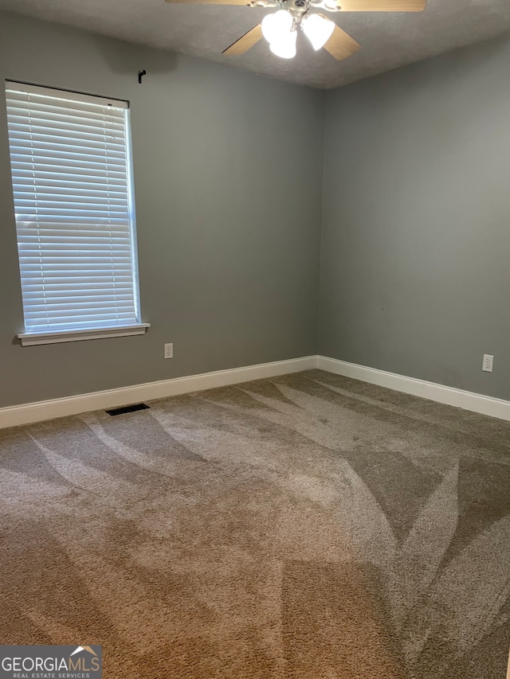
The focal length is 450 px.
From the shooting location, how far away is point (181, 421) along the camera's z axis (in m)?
3.06

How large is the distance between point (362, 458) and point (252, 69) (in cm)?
302

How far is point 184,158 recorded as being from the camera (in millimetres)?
3414

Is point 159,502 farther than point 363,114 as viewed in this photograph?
No

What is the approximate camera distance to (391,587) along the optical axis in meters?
1.56

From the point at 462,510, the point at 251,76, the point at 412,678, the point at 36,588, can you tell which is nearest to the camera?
the point at 412,678

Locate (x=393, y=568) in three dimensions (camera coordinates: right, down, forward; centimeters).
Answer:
(51, 84, 166)

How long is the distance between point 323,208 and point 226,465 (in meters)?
2.78

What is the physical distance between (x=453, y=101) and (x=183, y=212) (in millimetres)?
2103

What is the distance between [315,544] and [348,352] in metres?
2.62

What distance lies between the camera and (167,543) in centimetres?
179

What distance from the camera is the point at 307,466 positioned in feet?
7.98

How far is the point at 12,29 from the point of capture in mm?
2680

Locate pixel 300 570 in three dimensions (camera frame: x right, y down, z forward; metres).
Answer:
(0.16, 0.84, 1.64)

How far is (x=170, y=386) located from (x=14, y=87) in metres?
2.24

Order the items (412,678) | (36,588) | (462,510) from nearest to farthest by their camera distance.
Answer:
(412,678) → (36,588) → (462,510)

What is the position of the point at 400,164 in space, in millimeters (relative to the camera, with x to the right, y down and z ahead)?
(1160, -1398, 3598)

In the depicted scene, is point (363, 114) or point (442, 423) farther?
point (363, 114)

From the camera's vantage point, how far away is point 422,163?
344 centimetres

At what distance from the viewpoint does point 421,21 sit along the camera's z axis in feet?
8.90

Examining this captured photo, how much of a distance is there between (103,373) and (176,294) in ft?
2.66

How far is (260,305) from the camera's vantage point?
4.03 metres
